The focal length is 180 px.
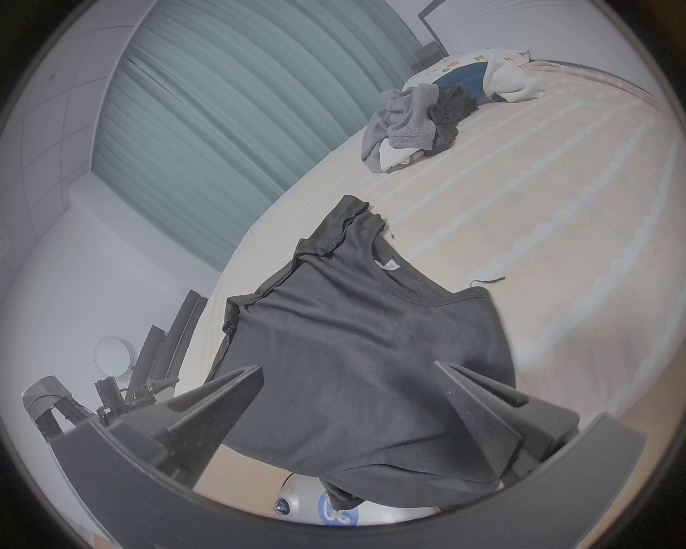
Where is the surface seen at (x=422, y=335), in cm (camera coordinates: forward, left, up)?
(14.9, -7.0, -5.3)

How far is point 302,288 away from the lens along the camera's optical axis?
32.6cm

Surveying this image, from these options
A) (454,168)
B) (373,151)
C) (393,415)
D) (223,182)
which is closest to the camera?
(393,415)

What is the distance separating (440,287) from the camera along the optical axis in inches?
6.63

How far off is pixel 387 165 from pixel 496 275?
0.317 m

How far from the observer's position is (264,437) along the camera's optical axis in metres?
0.190

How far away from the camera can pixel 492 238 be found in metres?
0.153

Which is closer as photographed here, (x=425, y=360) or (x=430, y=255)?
(x=425, y=360)

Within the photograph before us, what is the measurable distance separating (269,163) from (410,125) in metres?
1.570

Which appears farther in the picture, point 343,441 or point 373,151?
point 373,151

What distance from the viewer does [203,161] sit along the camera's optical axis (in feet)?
4.392

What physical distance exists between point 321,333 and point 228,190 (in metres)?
1.979

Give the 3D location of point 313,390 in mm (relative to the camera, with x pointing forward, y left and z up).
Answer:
(188, 32, -130)

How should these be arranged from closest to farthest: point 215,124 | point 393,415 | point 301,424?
point 393,415 → point 301,424 → point 215,124

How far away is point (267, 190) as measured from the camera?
162.8 centimetres

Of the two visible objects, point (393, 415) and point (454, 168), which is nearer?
point (393, 415)

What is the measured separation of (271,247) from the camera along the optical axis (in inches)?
24.90

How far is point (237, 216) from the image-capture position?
1.811 meters

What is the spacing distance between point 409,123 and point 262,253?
0.616 metres

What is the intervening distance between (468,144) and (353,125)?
54.05 inches

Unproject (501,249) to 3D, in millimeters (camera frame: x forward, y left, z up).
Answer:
(142, -152, 24)

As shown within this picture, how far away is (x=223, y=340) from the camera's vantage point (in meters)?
0.456

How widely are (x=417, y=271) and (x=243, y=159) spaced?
185.2 centimetres
